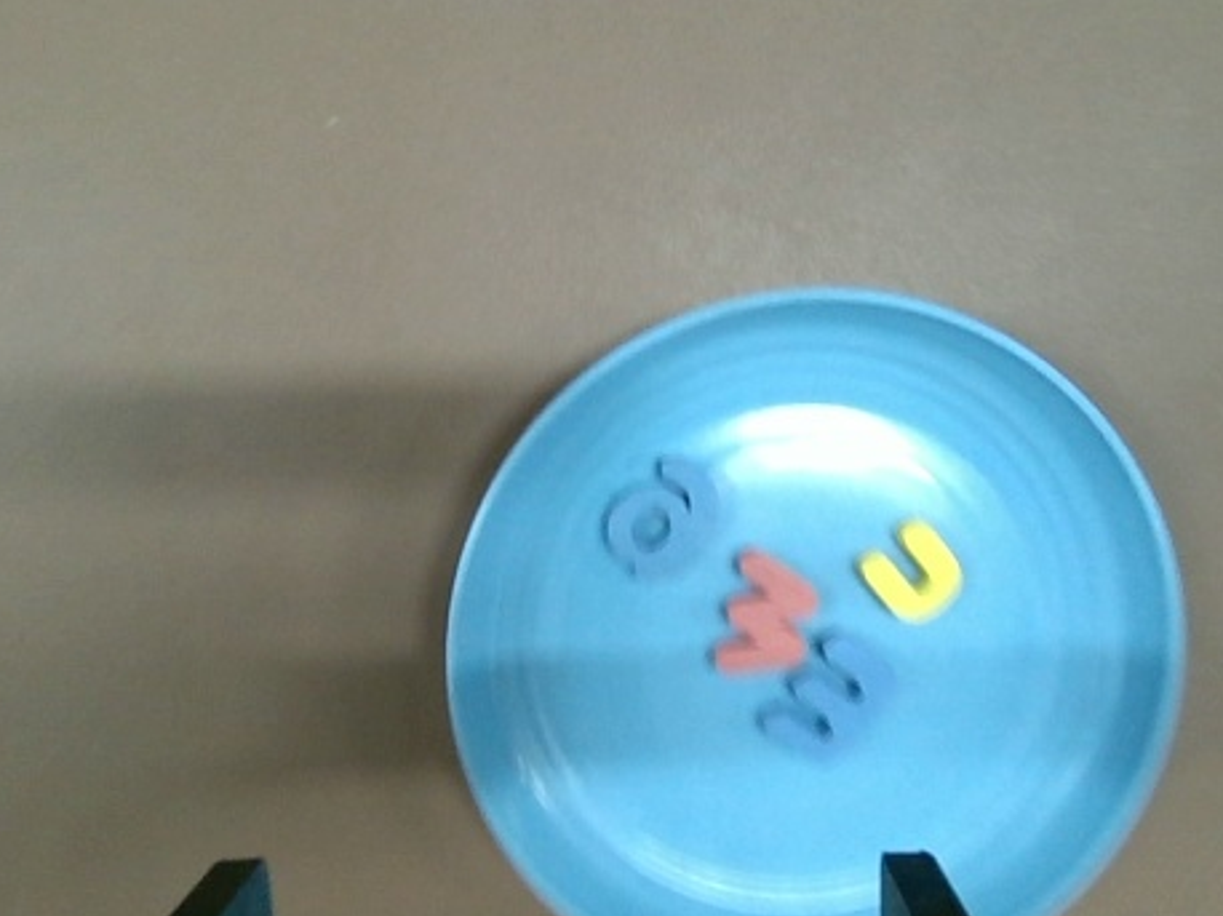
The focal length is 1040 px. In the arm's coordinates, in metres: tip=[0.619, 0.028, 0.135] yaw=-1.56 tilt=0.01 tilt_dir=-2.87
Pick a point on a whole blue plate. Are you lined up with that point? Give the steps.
Whole blue plate: pixel (586, 727)
Where the gripper would land: (603, 649)
Gap right in the picture: about -0.005 m
Gap up in the picture: about -0.023 m
Picture right, in the arm's axes = (cos(yaw), sin(yaw)) = (cos(-1.56), sin(-1.56)) = (0.011, -1.000)
Picture up, in the arm's axes = (-sin(yaw), cos(yaw)) = (1.000, 0.011)
Move = gap right * picture right + gap up * picture up = -0.005 * (0.011, -1.000) + (-0.023) * (1.000, 0.011) = (-0.023, 0.005) m
Target = tip + move = (0.619, 0.028) + (-0.023, 0.005) = (0.596, 0.033) m
Distance to move = sqrt((-0.023)^2 + 0.005^2) = 0.024 m
Lined up (within 0.02 m)? 0.024 >= 0.02, so no
